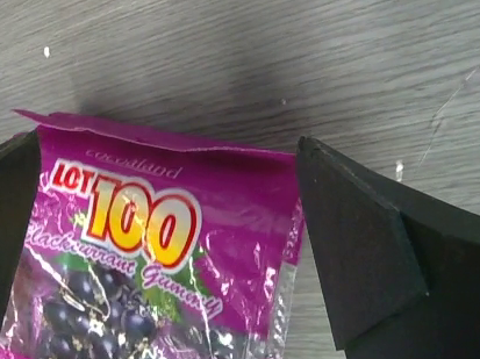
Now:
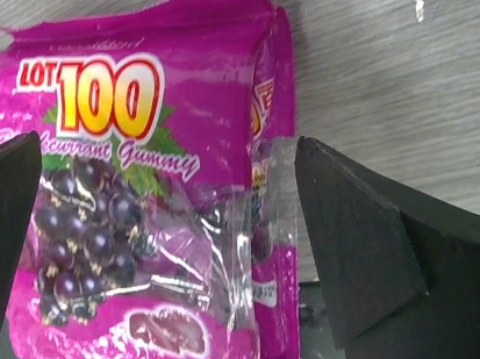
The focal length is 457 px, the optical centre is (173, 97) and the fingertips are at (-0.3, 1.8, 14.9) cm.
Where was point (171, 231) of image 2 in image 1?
[179, 349]
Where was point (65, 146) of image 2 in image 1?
[88, 250]
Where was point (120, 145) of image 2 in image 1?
[145, 267]
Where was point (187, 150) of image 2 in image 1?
[213, 292]
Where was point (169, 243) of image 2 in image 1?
[173, 355]
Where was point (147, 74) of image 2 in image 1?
[184, 212]
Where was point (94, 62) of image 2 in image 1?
[133, 184]
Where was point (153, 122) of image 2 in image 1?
[185, 258]
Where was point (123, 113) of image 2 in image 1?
[155, 240]
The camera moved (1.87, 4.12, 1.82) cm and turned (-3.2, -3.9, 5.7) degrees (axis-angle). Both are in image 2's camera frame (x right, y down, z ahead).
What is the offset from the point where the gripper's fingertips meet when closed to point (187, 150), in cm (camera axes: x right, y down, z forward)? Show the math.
In image 1: (213, 292)
Lens distortion: small
With the camera's turn undone = (213, 292) rotated by (3.2, 3.9, -5.7) degrees = (261, 258)
Disparity in y = 258 − 150 = 108 px
Pixels from centre = 258 − 97 = 161 px
Depth = (focal length × move down − pixels from centre × move ahead) / disparity = (457 × 4.12 − 161 × 1.82) / 108 = (1882.84 − 293.02) / 108 = 1589.82 / 108 = 14.7 cm
Right of the camera = (x − centre x) × depth / focal length = (187 − 173) × 14.7 / 457 = 0.5 cm
Down from the camera = (y − centre y) × depth / focal length = (150 − 97) × 14.7 / 457 = 1.7 cm
From the fingertips = (right, down, depth) − fingertips = (0.5, 1.7, 14.7) − (-0.3, 1.8, 14.9) = (0.8, -0.1, -0.2) cm
Between the fingers? yes
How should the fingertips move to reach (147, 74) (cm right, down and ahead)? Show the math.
In image 1: (184, 212)
Lens distortion: small
With the camera's turn undone = (184, 212) rotated by (3.2, 3.9, -5.7) degrees = (225, 183)
Disparity in y = 183 − 74 = 109 px
Pixels from centre = 183 − 97 = 86 px
Depth = (focal length × move down − pixels from centre × move ahead) / disparity = (457 × 4.12 − 86 × 1.82) / 109 = (1882.84 − 156.52) / 109 = 1726.32 / 109 = 15.8 cm
Right of the camera = (x − centre x) × depth / focal length = (147 − 173) × 15.8 / 457 = -0.9 cm
Down from the camera = (y − centre y) × depth / focal length = (74 − 97) × 15.8 / 457 = -0.8 cm
From the fingertips = (right, down, depth) − fingertips = (-0.9, -0.8, 15.8) − (-0.3, 1.8, 14.9) = (-0.6, -2.6, 0.9) cm
Between the fingers? no
